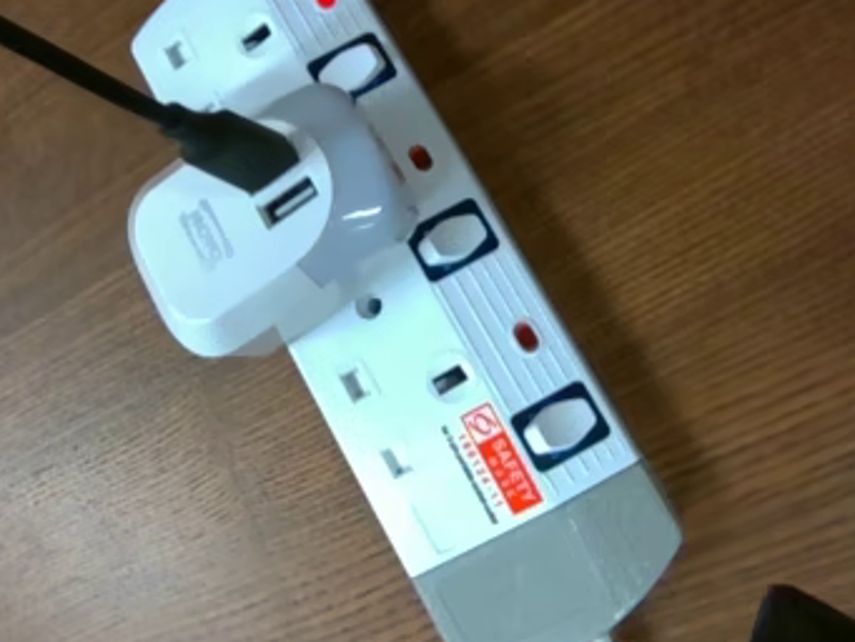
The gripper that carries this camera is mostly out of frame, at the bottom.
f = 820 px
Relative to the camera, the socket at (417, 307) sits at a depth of 21.0 cm.
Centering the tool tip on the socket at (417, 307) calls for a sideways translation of 1.5 cm to the right.
